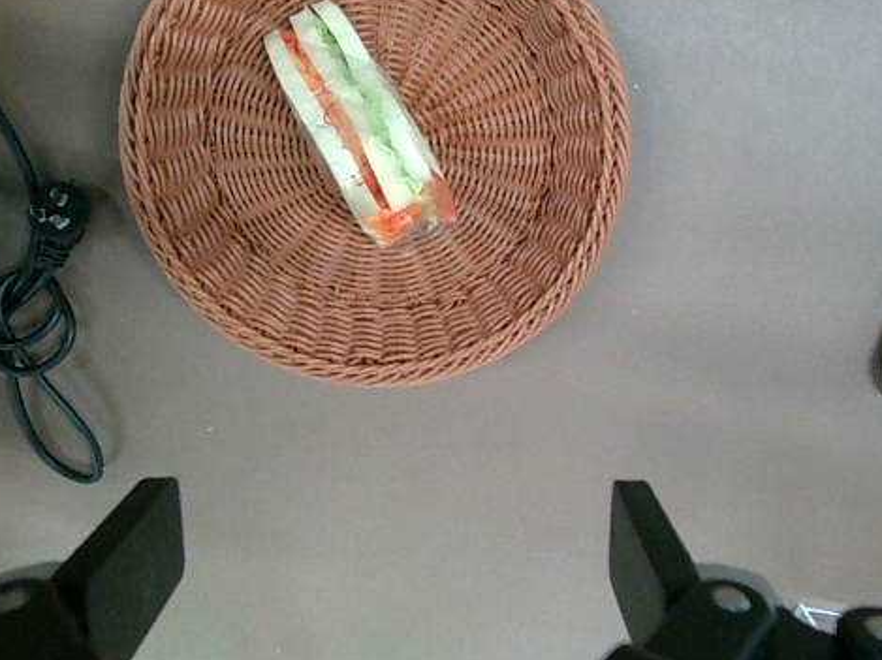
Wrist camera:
Name the wider object in real life: the sandwich or the basket at (491, 40).
The basket.
in the picture, is the sandwich down or up relative to the basket at (491, 40)?
Down.
